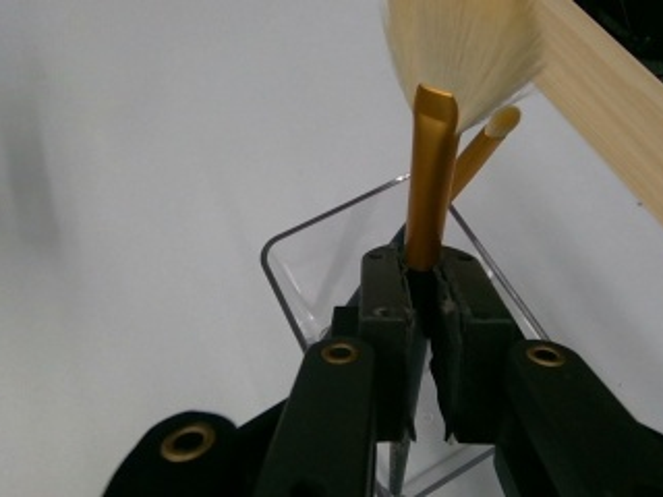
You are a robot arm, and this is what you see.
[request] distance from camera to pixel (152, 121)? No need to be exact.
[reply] 310mm.
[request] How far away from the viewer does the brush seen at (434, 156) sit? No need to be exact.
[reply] 85mm.
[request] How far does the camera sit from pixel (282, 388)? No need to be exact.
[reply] 222mm.
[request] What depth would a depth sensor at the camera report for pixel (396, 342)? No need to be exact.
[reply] 75mm.
